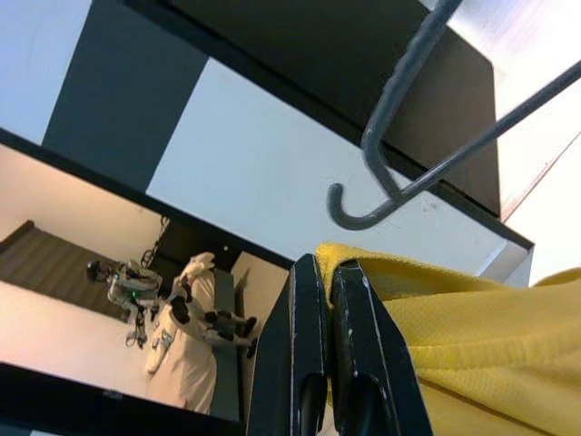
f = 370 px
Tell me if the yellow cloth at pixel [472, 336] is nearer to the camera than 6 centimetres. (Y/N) N
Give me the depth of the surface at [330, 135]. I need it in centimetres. 92 centimetres
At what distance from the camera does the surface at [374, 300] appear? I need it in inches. 3 inches
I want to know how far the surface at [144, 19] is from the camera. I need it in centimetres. 76 centimetres
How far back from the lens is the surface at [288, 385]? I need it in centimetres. 7 centimetres
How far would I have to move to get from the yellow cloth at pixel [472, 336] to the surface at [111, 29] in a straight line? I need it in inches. 35 inches
